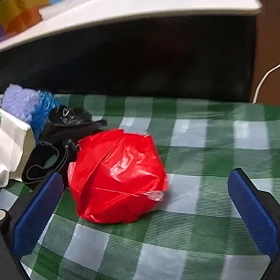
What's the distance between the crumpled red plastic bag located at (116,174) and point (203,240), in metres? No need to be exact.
0.08 metres or so.
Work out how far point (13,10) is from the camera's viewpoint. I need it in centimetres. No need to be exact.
22 centimetres.
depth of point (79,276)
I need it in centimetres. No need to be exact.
13 centimetres from the camera.
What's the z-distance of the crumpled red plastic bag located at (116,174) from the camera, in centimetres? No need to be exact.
It's roughly 14 centimetres from the lens.
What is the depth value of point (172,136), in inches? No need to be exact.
Roughly 7 inches from the viewpoint.
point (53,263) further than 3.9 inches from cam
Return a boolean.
true
